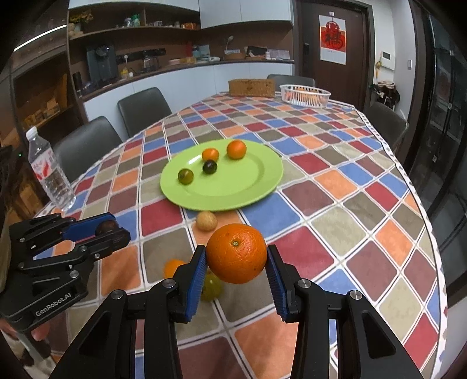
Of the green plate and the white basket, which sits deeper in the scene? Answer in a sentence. The white basket is the farther one.
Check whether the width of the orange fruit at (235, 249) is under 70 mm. yes
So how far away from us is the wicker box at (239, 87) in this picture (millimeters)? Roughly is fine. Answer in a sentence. The depth is 859 mm.
